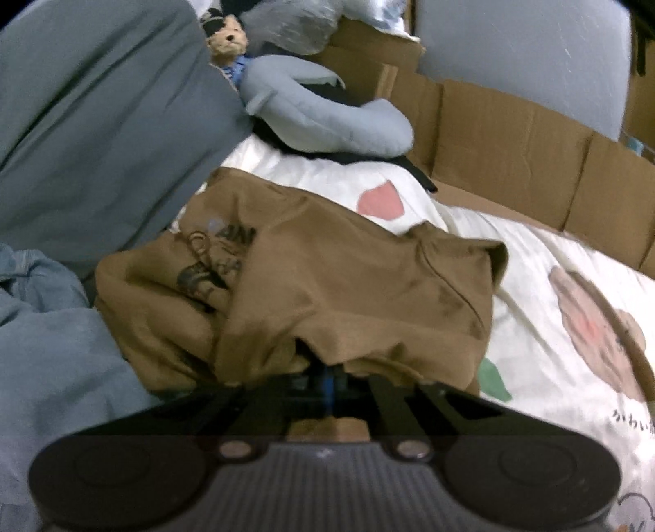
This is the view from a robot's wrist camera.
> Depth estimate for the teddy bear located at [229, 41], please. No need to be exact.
~0.35 m
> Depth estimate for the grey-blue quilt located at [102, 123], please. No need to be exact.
~0.23 m
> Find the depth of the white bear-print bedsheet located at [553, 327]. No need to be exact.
~0.27 m
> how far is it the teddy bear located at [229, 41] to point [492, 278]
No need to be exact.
~0.53 m
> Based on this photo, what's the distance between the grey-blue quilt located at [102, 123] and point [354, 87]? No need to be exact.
~0.45 m
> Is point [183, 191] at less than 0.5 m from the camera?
yes
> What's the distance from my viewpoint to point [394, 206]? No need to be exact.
~0.36 m
